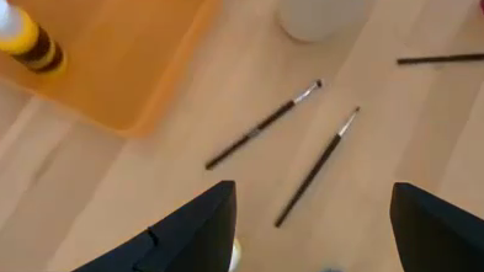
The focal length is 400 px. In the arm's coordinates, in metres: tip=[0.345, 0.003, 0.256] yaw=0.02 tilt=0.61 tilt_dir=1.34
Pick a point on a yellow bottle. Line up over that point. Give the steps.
Yellow bottle: at (16, 27)
Where the gripper would land: (239, 219)
Offset right in the picture ≈ -0.169 m
Offset up in the picture ≈ 0.132 m
Picture right, in the arm's axes = (cos(yaw), sin(yaw)) = (cos(0.02), sin(0.02)) = (1.000, 0.020)
Picture up, in the arm's axes = (-sin(yaw), cos(yaw)) = (-0.020, 1.000)
Move = offset right · picture right + offset up · picture up = -0.169 · (1.000, 0.020) + 0.132 · (-0.020, 1.000) = (-0.172, 0.129) m
Goal = tip + move = (0.345, 0.003) + (-0.172, 0.129) = (0.173, 0.132) m
Length of the move = √((-0.172)² + 0.129²) = 0.215 m
Lined up before moving (within 0.02 m)? 0.215 ≥ 0.02, so no
